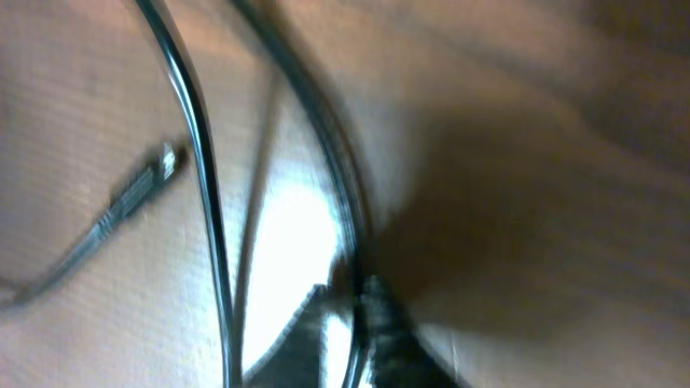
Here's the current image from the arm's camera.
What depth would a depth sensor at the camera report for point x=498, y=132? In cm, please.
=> 8.1
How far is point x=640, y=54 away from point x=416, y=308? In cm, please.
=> 7.7
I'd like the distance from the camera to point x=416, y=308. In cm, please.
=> 9.5
